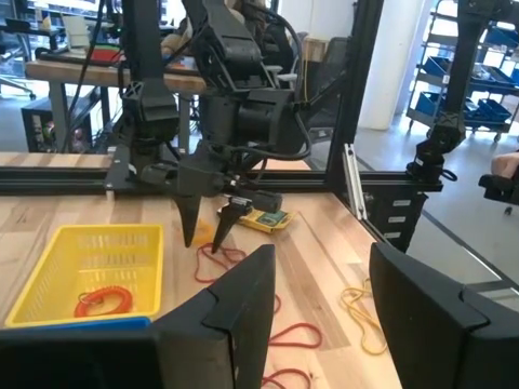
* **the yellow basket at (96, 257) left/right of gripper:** Left
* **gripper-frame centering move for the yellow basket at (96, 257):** Left by 9.7 in, down by 6.0 in
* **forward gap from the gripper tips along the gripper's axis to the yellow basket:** 10.5 in
